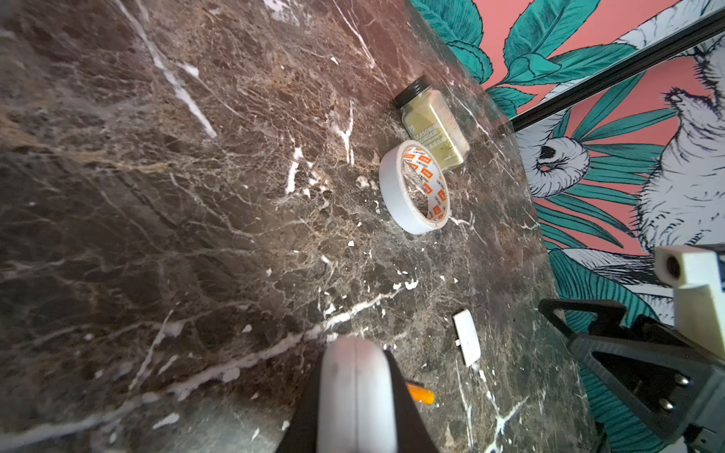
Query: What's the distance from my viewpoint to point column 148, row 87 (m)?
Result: It's 0.139 m away.
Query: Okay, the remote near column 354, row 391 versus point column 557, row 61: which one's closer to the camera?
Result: The remote near column 354, row 391 is nearer the lens.
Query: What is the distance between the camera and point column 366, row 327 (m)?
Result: The camera is 0.194 m from point column 366, row 327.
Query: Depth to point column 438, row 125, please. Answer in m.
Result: Around 0.291 m.
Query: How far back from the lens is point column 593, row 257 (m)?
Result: 0.606 m, roughly.
